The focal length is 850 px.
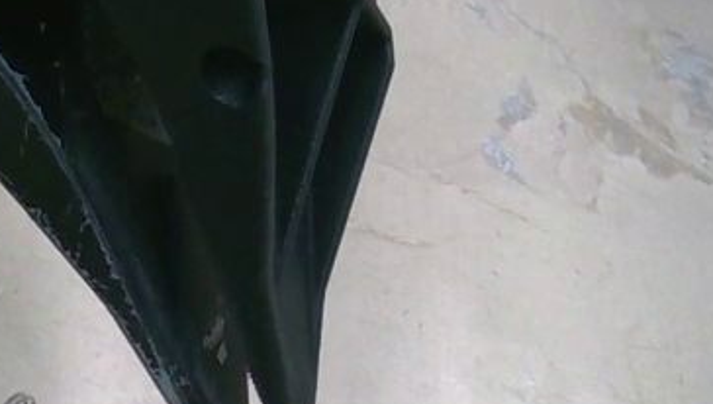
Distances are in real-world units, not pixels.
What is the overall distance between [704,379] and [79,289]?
24.4cm

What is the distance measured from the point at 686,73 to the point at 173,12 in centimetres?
43.5

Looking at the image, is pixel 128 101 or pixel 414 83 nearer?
pixel 128 101

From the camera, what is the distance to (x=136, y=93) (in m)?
0.122

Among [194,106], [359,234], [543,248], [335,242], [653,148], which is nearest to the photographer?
[194,106]

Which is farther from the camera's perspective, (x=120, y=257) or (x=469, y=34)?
(x=469, y=34)

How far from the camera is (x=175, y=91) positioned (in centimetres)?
11.3

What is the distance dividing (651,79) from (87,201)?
0.404 m

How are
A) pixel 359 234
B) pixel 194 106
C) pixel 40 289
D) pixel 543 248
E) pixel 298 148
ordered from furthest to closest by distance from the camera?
1. pixel 543 248
2. pixel 359 234
3. pixel 40 289
4. pixel 298 148
5. pixel 194 106

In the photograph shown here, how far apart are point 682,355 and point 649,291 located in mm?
31

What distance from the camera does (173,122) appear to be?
0.116m

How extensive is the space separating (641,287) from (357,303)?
0.127 metres

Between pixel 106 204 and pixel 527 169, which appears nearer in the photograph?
pixel 106 204

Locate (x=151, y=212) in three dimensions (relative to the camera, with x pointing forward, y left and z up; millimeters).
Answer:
(135, 33, -2)

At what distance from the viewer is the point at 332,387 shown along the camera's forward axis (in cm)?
29.7

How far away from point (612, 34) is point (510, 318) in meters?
0.217

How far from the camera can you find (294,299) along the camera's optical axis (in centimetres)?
15.0

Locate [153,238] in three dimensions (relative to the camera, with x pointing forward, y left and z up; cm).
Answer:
(13.5, 3.3, -0.6)

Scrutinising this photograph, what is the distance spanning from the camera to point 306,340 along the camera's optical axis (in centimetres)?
15.7

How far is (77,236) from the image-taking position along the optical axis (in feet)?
0.431

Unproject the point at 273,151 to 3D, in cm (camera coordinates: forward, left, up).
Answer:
(12.1, 1.2, 0.7)

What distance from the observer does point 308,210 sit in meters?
0.163

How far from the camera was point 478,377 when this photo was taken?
1.045 feet
